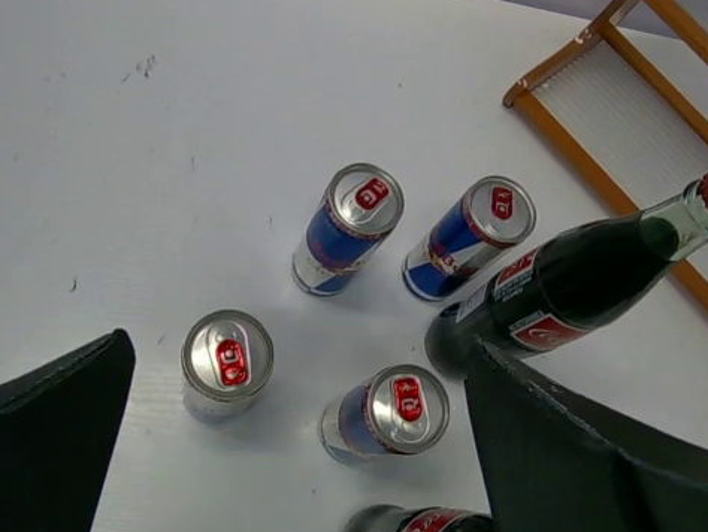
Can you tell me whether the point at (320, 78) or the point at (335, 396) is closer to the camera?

The point at (335, 396)

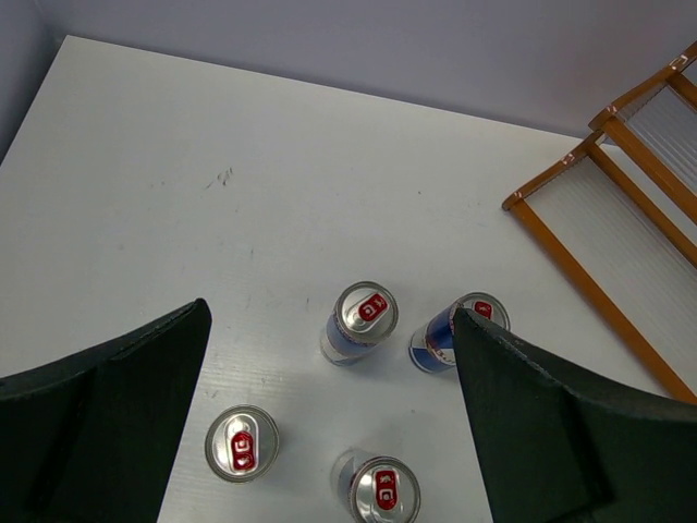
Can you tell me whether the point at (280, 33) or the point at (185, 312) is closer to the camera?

The point at (185, 312)

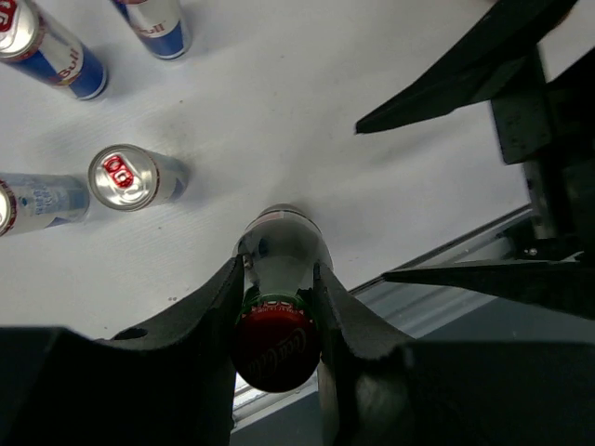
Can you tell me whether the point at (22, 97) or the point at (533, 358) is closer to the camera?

The point at (533, 358)

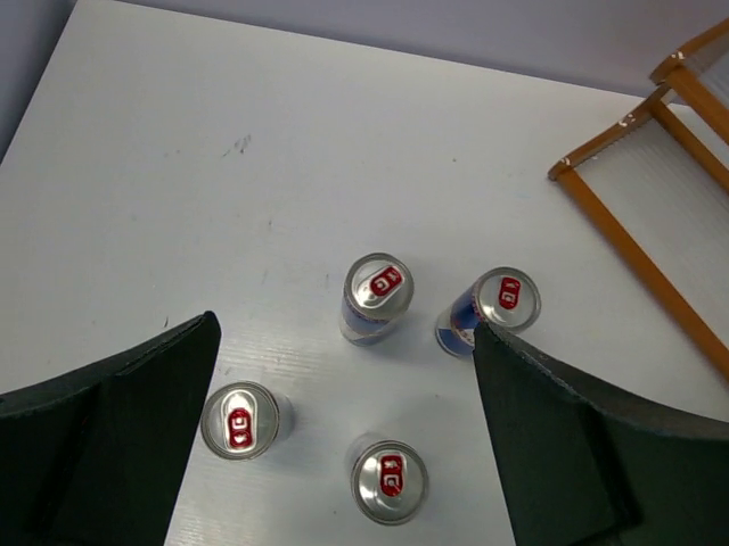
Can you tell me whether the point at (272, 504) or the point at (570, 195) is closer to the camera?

The point at (272, 504)

